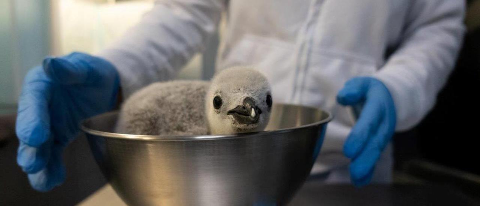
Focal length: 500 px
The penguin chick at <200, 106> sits 0.53 m from the camera.
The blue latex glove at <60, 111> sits 0.59 m from the camera.
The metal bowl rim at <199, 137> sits 0.39 m from the camera.
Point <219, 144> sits 0.40 m from the camera.
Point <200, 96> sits 0.54 m from the camera.
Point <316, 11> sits 0.74 m from the camera.
